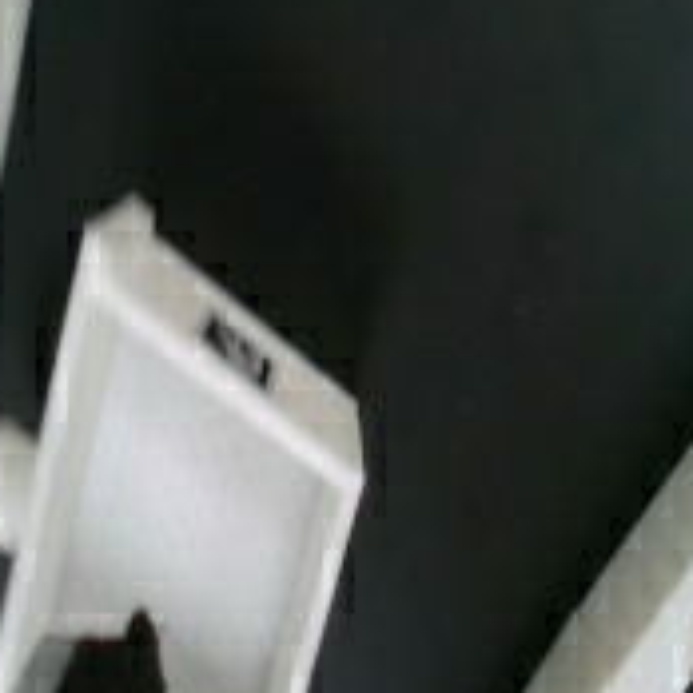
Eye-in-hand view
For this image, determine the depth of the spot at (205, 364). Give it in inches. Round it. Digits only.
7

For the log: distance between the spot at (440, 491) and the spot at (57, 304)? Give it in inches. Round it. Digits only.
5

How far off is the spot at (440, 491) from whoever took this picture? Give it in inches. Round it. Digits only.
9

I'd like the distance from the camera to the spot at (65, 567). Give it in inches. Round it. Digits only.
9

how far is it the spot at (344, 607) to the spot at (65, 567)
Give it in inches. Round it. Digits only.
4

